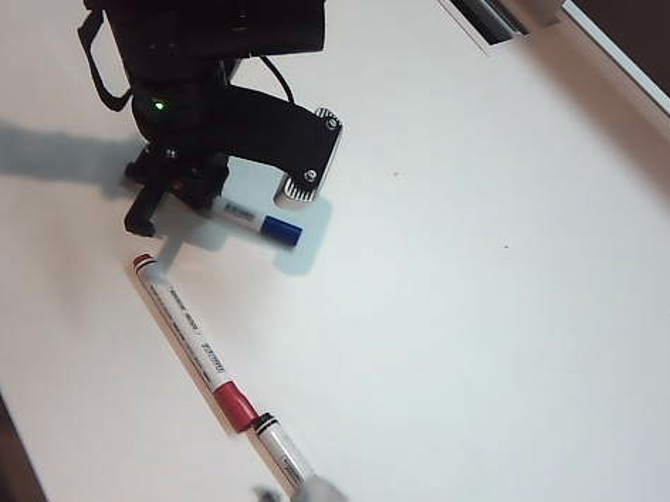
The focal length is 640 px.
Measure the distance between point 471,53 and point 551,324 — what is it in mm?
322

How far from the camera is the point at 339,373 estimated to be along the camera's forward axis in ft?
1.536

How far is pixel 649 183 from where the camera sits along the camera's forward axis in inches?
25.77

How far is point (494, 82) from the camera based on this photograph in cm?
68.1

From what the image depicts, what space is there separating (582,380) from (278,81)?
0.369 metres

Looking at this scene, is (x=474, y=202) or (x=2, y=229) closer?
(x=2, y=229)

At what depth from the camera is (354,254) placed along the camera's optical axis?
0.525 m

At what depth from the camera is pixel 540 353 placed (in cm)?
51.7

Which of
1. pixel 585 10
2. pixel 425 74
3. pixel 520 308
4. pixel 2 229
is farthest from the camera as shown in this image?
pixel 585 10

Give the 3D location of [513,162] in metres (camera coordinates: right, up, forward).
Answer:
(0.173, 0.086, 0.624)

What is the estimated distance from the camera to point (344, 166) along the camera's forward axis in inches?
22.50

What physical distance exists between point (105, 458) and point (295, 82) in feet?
1.213

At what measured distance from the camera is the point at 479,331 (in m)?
0.515

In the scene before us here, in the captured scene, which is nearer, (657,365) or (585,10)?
(657,365)

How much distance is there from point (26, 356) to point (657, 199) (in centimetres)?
58.2

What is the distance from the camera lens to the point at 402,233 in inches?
21.56

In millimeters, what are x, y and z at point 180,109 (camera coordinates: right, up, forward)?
(-93, 85, 392)

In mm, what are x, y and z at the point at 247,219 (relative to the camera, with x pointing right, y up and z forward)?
(-70, 26, 518)

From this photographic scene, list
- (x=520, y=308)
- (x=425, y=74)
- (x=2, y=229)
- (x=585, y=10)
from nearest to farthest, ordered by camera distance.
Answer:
(x=2, y=229)
(x=520, y=308)
(x=425, y=74)
(x=585, y=10)

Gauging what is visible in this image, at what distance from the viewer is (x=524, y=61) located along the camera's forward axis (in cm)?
71.1

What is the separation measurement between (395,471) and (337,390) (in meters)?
0.067

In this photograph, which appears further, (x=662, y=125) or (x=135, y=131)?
(x=662, y=125)

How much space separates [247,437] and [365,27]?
0.445m
